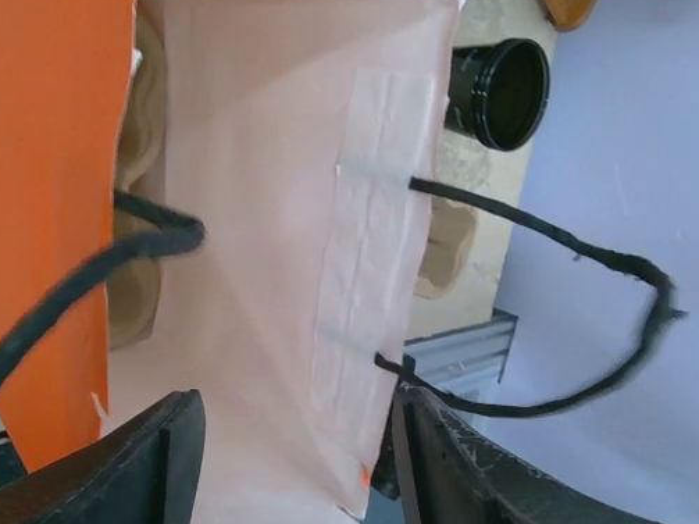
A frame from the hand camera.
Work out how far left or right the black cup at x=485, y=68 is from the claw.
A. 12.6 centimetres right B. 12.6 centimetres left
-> A
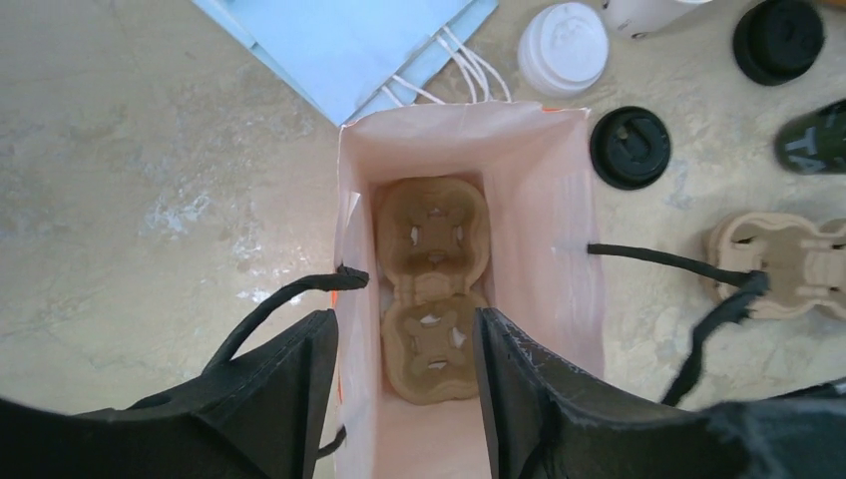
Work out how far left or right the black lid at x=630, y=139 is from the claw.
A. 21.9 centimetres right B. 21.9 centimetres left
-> A
